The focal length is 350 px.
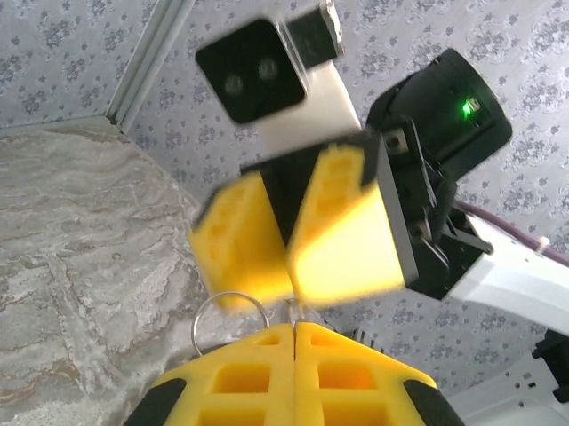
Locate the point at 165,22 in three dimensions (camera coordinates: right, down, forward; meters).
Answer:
(-0.238, -0.369, 0.667)

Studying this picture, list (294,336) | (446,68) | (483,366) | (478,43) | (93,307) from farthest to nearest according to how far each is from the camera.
(483,366) > (478,43) > (93,307) > (446,68) > (294,336)

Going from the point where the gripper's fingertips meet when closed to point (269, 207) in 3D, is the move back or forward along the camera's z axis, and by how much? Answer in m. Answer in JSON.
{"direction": "forward", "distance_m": 0.063}

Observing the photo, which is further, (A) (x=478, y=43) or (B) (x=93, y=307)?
(A) (x=478, y=43)

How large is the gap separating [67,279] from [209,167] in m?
0.393

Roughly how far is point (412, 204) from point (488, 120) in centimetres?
9.1

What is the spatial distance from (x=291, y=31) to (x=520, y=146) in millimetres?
577

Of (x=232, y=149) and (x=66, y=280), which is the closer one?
(x=66, y=280)

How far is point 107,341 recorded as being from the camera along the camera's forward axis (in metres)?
0.436

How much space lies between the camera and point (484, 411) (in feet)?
1.291

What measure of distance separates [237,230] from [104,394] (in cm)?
38.9

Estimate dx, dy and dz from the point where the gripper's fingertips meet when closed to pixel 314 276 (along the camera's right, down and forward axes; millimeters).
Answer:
(6, -17, 7)

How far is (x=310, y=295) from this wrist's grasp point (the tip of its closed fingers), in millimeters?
14

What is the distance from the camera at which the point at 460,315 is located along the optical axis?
0.715m

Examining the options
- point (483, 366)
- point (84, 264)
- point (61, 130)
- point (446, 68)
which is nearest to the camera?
point (446, 68)

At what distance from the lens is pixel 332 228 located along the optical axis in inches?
4.01

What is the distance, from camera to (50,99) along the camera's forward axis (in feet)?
2.000

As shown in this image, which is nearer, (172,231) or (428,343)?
(172,231)

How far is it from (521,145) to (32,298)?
74.7 cm

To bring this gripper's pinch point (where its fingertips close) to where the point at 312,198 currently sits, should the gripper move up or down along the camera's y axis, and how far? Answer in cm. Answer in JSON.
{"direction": "up", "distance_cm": 4.0}

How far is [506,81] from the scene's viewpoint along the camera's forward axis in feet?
1.808

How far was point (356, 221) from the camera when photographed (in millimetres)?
104

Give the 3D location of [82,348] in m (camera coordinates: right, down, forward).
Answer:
(-0.247, 0.162, 0.413)

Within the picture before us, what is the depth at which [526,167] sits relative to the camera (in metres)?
0.586

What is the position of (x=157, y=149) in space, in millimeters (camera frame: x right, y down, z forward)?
(-303, -149, 806)

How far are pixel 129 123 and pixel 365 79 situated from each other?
21.10 inches

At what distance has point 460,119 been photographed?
8.25 inches
